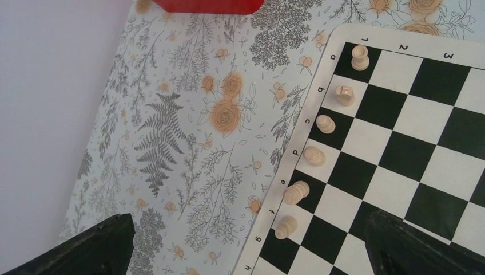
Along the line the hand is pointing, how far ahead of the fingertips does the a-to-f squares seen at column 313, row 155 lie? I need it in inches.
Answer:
4.9
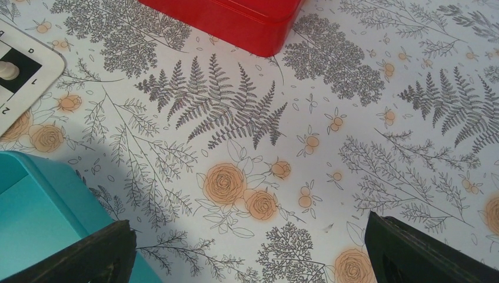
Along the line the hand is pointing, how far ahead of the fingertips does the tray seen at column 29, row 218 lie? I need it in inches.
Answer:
3.7
